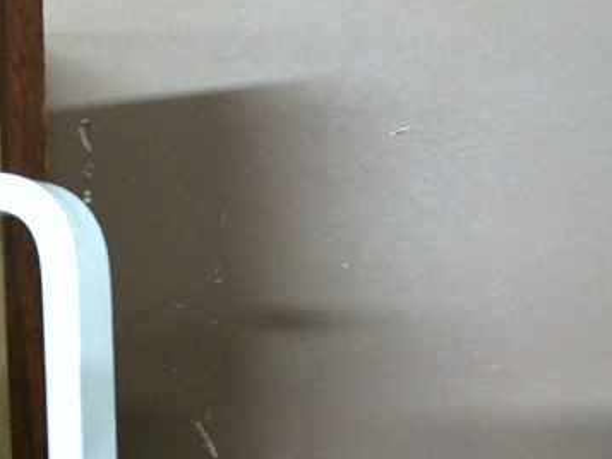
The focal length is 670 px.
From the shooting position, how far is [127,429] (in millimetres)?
286

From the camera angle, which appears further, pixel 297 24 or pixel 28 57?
pixel 297 24

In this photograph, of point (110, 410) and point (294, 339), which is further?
point (294, 339)

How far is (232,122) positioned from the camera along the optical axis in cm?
27.8

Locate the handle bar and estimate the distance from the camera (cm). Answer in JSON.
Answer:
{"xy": [84, 451], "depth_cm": 12.0}

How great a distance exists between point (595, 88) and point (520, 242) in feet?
0.20

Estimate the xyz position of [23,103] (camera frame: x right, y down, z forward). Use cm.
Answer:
(-6.9, -3.0, 16.8)

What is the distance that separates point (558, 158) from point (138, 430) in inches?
8.02

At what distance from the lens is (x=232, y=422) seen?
0.27 m

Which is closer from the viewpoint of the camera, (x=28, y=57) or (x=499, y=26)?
(x=28, y=57)

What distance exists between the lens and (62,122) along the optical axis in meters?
0.30

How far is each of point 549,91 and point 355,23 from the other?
0.08m

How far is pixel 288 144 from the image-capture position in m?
0.27

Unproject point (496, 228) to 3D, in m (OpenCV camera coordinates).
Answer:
(0.070, 0.000, 0.244)

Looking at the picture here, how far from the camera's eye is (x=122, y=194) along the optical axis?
292 millimetres

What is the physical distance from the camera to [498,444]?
23.9 cm

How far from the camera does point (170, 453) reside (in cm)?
27.9

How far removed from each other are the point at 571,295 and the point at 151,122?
0.18 meters
